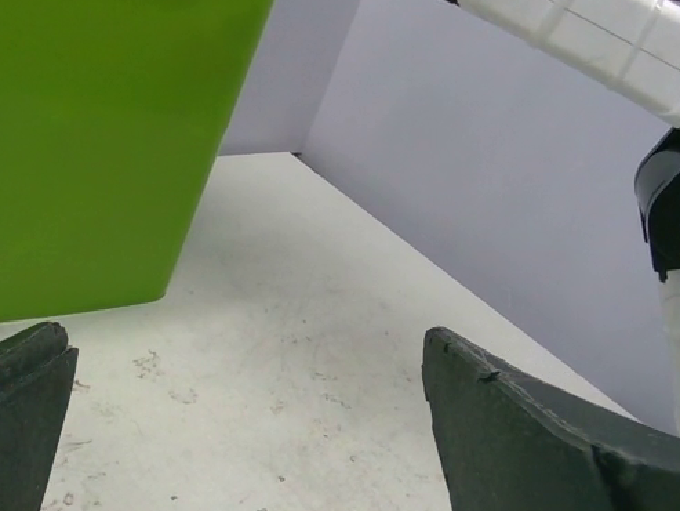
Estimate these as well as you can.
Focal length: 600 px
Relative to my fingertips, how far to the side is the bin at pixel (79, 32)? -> 0.121 m to the left
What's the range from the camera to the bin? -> 0.395 m
